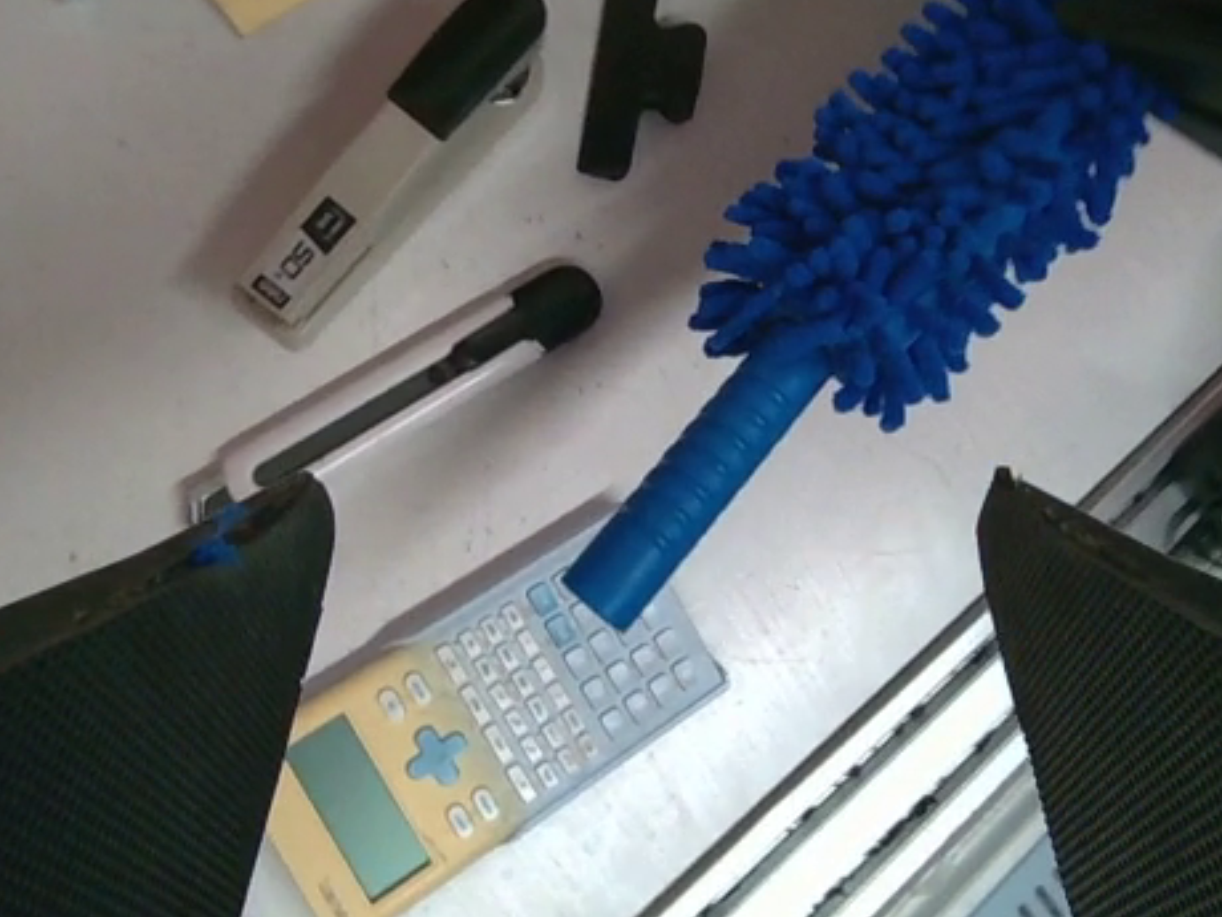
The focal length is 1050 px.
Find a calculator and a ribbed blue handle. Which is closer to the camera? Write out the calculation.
Calculator: at (455, 740), depth ≈ 35.9 cm
Ribbed blue handle: at (630, 559), depth ≈ 28.1 cm
Comparison: 28.1 < 35.9
Answer: ribbed blue handle
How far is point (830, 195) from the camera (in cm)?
31.9
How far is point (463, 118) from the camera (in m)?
0.36
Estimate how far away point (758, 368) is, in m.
0.30
